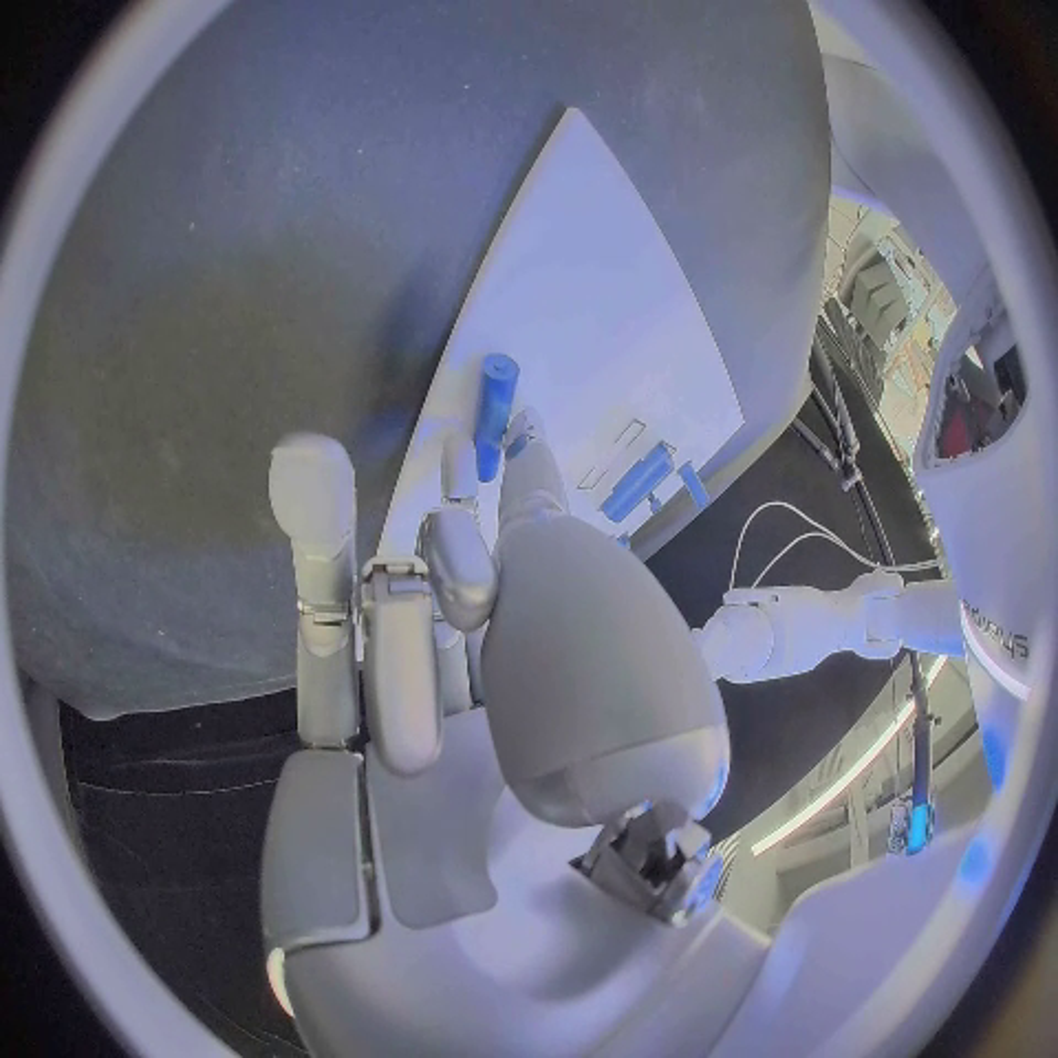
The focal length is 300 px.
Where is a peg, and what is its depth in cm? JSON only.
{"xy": [494, 417], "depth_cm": 11.3}
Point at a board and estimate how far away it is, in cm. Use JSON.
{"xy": [598, 265], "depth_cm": 9.3}
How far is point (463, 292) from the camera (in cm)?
8.6
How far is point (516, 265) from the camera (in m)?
0.083
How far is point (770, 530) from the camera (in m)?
0.599
